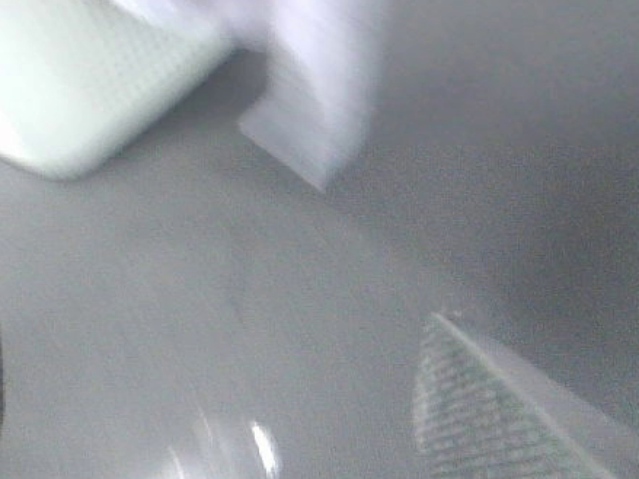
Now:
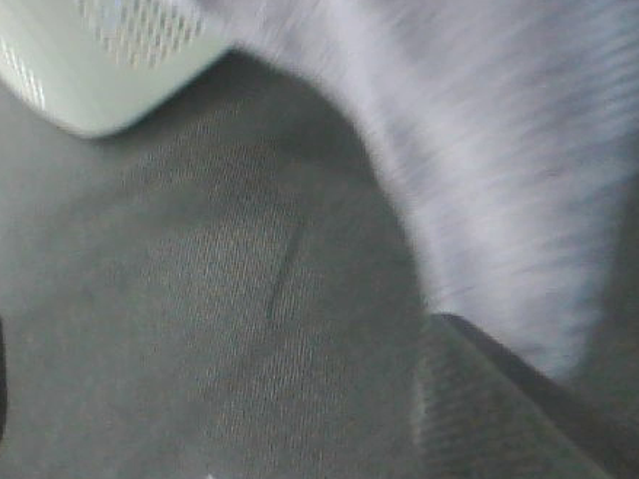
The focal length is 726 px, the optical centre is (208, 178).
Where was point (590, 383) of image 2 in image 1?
hidden
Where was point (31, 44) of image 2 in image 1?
[7, 97]
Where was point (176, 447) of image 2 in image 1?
[177, 409]
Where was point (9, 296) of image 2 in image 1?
out of view
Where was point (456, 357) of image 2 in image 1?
on the gripper
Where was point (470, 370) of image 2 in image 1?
on the gripper
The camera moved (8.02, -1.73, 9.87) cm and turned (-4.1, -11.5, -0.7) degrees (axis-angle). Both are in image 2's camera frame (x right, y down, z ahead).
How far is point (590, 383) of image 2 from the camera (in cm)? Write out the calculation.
Match in image 1: hidden, so can't triangulate
Estimated depth ≈ 27.3 cm
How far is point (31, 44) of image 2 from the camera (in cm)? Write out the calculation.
Match in image 1: (7, 97)
Lens distortion: small
Corrected for the turn = (7, 97) rotated by (4.1, 11.5, 0.7) degrees = (158, 46)
Disparity in x = 158 − 31 = 127 px
Pixels from centre = 158 − 208 = -50 px
Depth = (focal length × move right − pixels from centre × move ahead) / disparity = (726 × 8.02 − (-50) × 9.87) / 127 = (5822.52 − (-493.5)) / 127 = 6316.02 / 127 = 49.7 cm
